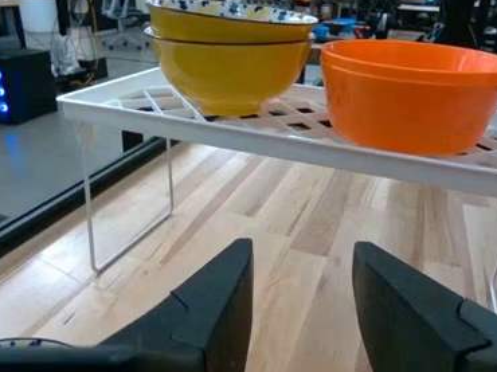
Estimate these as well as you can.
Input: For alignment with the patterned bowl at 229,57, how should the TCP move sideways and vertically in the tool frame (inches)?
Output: 1.5 inches to the left, 1.6 inches up.
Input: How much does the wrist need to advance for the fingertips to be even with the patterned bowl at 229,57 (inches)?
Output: 7.5 inches.
